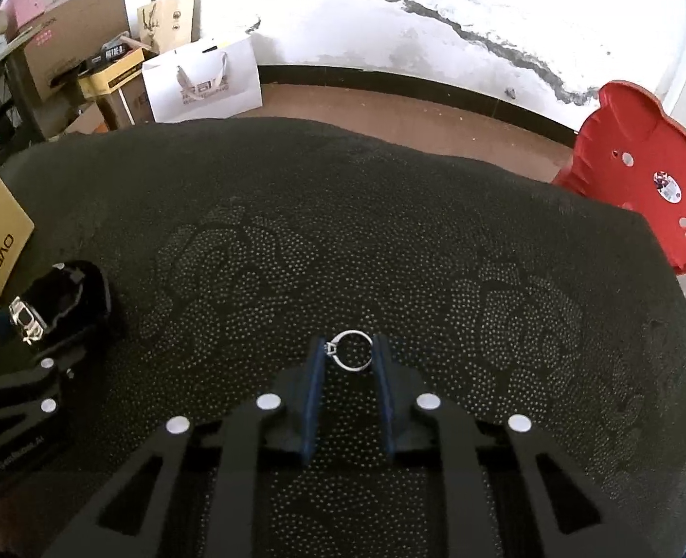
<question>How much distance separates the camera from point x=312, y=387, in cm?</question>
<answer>Roughly 8.9 centimeters from the viewpoint.</answer>
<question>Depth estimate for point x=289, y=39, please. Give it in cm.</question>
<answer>It's about 100.2 centimeters away.</answer>
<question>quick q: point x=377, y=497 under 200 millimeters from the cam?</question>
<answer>Yes.</answer>
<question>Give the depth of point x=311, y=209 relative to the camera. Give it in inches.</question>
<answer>Around 6.7 inches.</answer>
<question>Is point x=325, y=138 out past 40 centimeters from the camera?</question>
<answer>No.</answer>
